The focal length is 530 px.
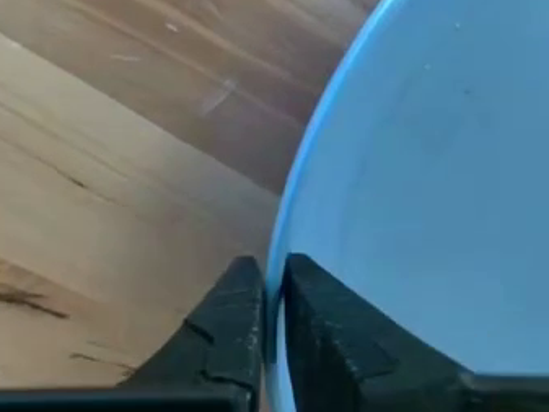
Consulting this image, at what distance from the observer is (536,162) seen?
0.139 metres

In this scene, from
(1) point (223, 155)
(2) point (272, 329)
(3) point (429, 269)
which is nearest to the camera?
(2) point (272, 329)

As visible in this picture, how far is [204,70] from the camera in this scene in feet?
0.371

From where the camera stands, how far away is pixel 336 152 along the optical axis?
4.73 inches

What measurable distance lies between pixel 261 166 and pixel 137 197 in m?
0.030

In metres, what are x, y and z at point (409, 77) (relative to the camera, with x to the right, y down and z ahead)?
(0.030, -0.029, 0.121)

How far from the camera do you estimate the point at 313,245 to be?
12.6cm

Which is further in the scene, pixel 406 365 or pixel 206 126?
pixel 206 126

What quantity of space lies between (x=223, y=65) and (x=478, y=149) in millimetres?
65

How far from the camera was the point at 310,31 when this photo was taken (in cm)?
11.6

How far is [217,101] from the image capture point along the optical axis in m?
0.116

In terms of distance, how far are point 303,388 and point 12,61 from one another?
0.275 feet

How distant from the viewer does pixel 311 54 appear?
11.8 centimetres

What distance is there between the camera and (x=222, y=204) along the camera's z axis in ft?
0.412

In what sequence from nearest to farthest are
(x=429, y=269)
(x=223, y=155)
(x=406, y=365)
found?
(x=406, y=365)
(x=223, y=155)
(x=429, y=269)

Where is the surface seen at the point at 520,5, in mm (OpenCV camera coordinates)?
(54, -45, 121)

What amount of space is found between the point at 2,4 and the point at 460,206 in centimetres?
11.4

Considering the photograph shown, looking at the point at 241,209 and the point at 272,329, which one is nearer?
the point at 272,329

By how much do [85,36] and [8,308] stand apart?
6.6cm

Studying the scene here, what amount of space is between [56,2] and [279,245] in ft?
0.216

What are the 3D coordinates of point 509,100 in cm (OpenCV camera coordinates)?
(5.5, -2.5, 13.0)

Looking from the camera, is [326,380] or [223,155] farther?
[223,155]

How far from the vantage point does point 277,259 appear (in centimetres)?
10.4
